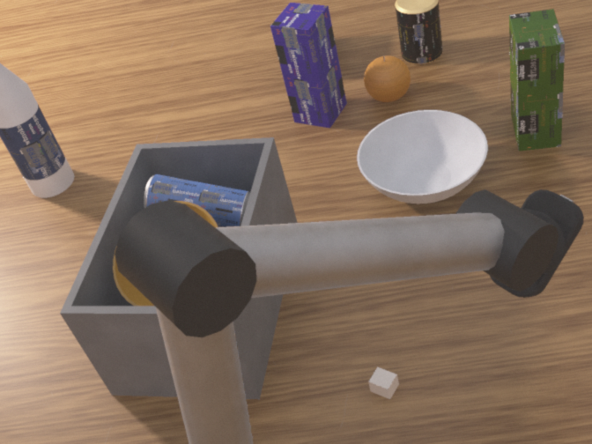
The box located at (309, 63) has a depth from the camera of 129cm.
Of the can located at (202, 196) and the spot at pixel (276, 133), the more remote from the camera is the spot at pixel (276, 133).
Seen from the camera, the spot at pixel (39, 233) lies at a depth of 132cm.
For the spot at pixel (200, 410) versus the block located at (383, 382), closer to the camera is the spot at pixel (200, 410).
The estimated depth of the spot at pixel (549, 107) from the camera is 118cm.
